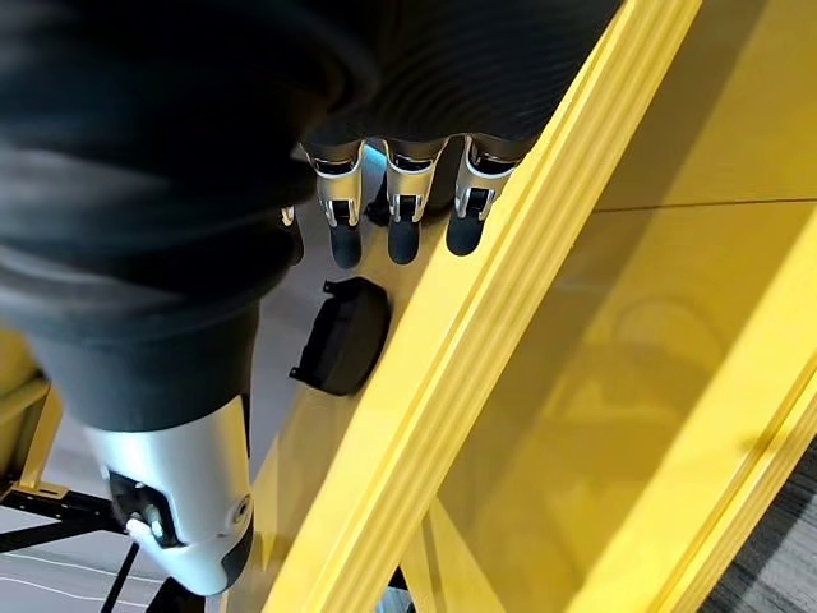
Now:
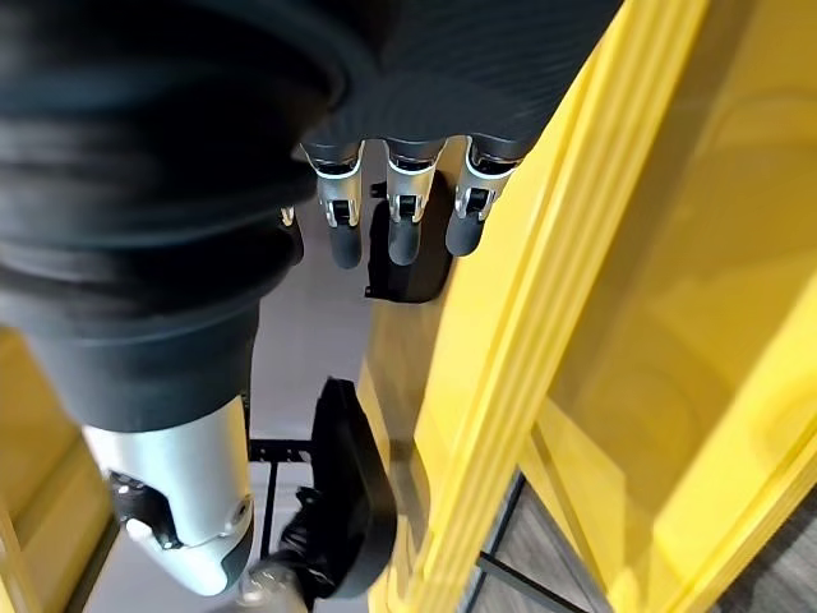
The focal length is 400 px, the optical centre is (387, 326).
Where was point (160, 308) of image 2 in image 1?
on the gripper
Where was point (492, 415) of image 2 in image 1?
[379, 510]
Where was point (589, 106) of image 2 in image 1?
[512, 231]
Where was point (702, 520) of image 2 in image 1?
out of view
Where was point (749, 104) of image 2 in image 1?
[671, 256]
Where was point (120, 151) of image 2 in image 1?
on the gripper
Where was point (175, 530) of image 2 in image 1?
on the gripper
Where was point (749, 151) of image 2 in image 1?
[666, 296]
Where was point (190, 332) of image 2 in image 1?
on the gripper
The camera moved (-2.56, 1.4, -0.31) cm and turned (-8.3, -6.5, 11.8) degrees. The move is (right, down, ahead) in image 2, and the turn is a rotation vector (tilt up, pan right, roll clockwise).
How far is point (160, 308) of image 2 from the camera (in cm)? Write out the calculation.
Same point in image 1: it moves with the camera, so can't triangulate
Depth by eye ≈ 5.6 cm
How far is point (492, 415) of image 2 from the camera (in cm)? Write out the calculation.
Same point in image 1: (379, 510)
Lens distortion: small
Corrected for the turn = (379, 510) rotated by (8.3, 6.5, -11.8) degrees = (454, 439)
Disparity in x = 454 − 492 = -38 px
Pixels from centre = 454 − 387 = 67 px
Depth = (focal length × move right − pixels from centre × move ahead) ÷ disparity = (400 × (-2.56) − 67 × (-0.31)) ÷ (-38) = (-1024 − (-20.77)) ÷ (-38) = -1003.23 ÷ (-38) = 26.4 cm
